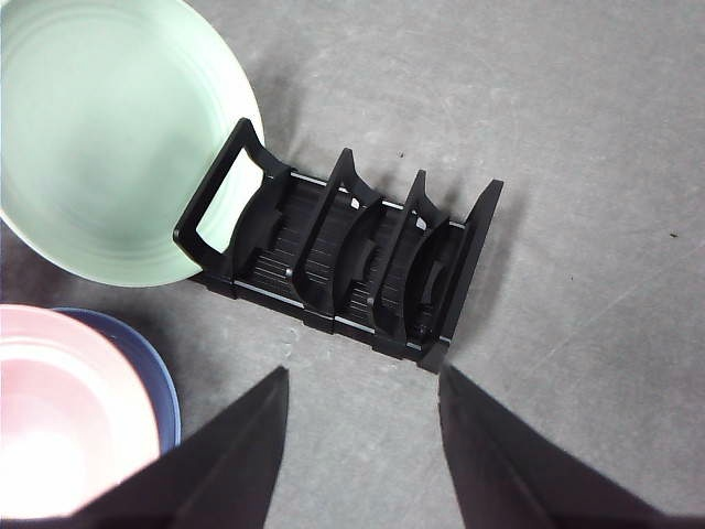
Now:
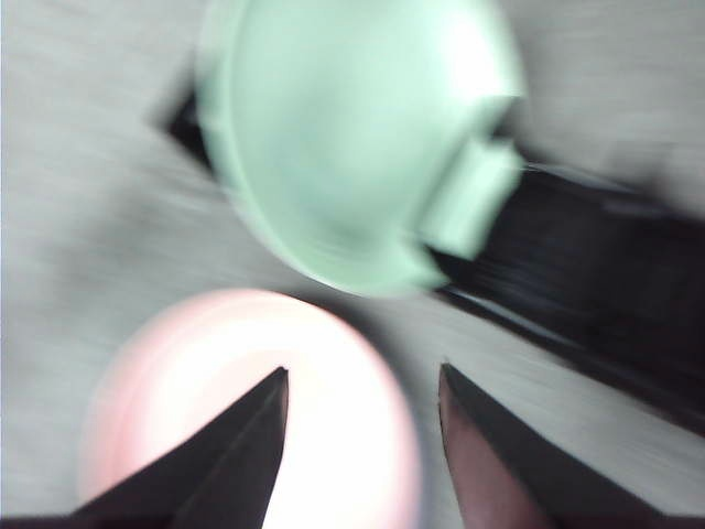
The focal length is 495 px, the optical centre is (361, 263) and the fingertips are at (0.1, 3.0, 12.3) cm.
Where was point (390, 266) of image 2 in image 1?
[168, 261]
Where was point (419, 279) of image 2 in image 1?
[193, 270]
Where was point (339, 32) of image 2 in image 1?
[102, 71]
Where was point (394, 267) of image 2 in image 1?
[172, 261]
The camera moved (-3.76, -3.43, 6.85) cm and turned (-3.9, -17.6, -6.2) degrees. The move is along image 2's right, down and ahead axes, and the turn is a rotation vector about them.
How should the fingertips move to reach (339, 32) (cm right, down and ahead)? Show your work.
Same point in image 1: (102, 71)
Lens distortion: small
Corrected for the turn = (102, 71) rotated by (3.9, 17.6, 6.2) degrees = (290, 34)
Parallax in x = 290 - 339 = -49 px
Pixels from centre = 290 - 361 = -71 px
Depth = (focal length · move right - pixels from centre · move ahead) / parallax = (495 · (-3.76) - (-71) · 6.85) / (-49) = (-1861.2 - (-486.35)) / (-49) = -1374.85 / (-49) = 28.1 cm
Right of the camera = (x - centre x) · depth / focal length = (339 - 361) · 28.1 / 495 = -1.2 cm
Down from the camera = (y - centre y) · depth / focal length = (32 - 263) · 28.1 / 495 = -13.1 cm
From the fingertips = (right, down, depth) - fingertips = (-1.2, -13.1, 28.1) - (0.1, 3.0, 12.3) = (-1.3, -16.1, 15.8) cm
Would the fingertips close on that exact spot? no
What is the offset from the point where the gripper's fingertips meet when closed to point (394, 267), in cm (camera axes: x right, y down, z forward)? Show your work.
Same point in image 1: (172, 261)
Lens distortion: small
Corrected for the turn = (172, 261) rotated by (3.9, 17.6, 6.2) degrees = (335, 217)
Parallax in x = 335 - 394 = -59 px
Pixels from centre = 335 - 361 = -26 px
Depth = (focal length · move right - pixels from centre · move ahead) / parallax = (495 · (-3.76) - (-26) · 6.85) / (-59) = (-1861.2 - (-178.1)) / (-59) = -1683.1 / (-59) = 28.5 cm
Right of the camera = (x - centre x) · depth / focal length = (394 - 361) · 28.5 / 495 = 1.9 cm
Down from the camera = (y - centre y) · depth / focal length = (267 - 263) · 28.5 / 495 = 0.2 cm
From the fingertips = (right, down, depth) - fingertips = (1.9, 0.2, 28.5) - (0.1, 3.0, 12.3) = (1.8, -2.8, 16.2) cm
Would the fingertips close on that exact spot? no
